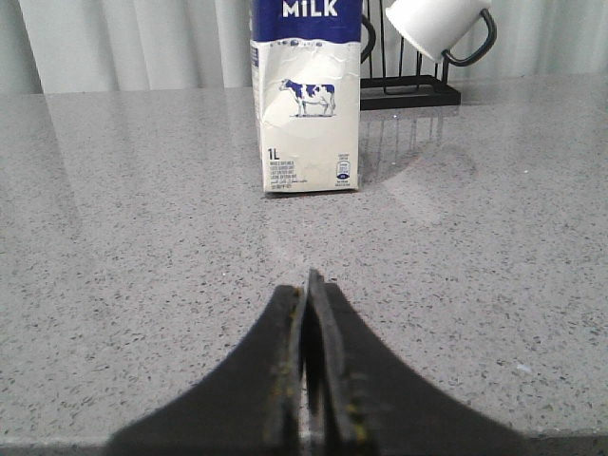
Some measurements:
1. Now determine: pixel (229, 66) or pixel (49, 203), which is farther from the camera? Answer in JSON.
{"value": "pixel (229, 66)"}
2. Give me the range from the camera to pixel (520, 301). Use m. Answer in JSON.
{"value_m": 0.235}
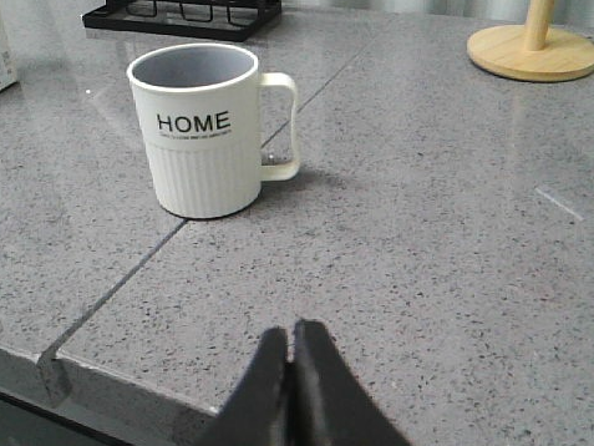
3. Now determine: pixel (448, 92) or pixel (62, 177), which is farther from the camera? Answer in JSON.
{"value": "pixel (448, 92)"}
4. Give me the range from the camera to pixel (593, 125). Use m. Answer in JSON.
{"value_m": 0.510}
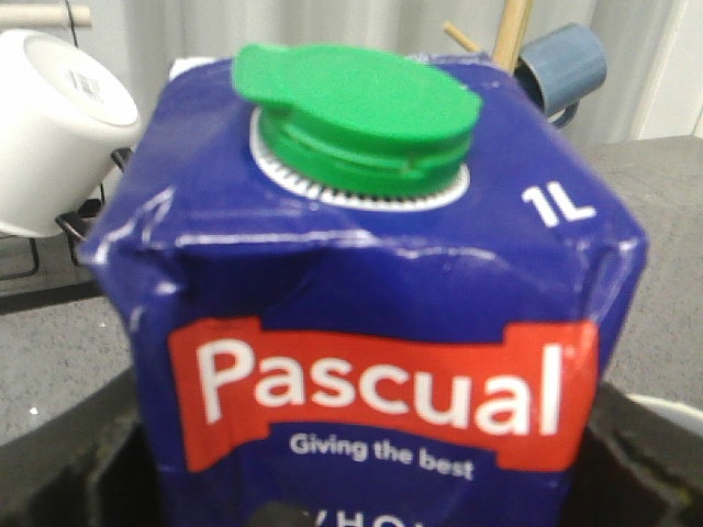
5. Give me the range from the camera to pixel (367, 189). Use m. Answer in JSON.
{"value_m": 0.061}
